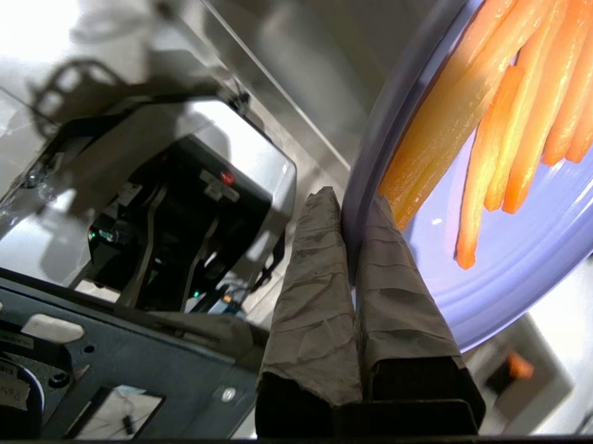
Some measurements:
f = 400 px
Q1. Need to know the nearer one: the spot at column 540, row 113 or the spot at column 210, row 162.
(A) the spot at column 210, row 162
(B) the spot at column 540, row 113
A1. B

Q2. Need to know the nearer one: the spot at column 423, row 187 or the spot at column 146, row 58.
(A) the spot at column 423, row 187
(B) the spot at column 146, row 58
A2. A

Q3. Need to know the nearer one: the spot at column 523, row 76 or the spot at column 188, row 425.
(A) the spot at column 523, row 76
(B) the spot at column 188, row 425
A3. A

Q4. What is the Euclidean distance between the spot at column 412, row 187 and the spot at column 146, row 58?
(A) 2.06 m
(B) 0.96 m
A4. B

Q5. How far is the spot at column 412, row 187 from me, looking through this camera?
(A) 0.25 m
(B) 0.13 m
A5. B

Q6. How distant is the spot at column 540, row 113 from the spot at column 188, row 425?
(A) 0.34 m
(B) 0.20 m
A6. A

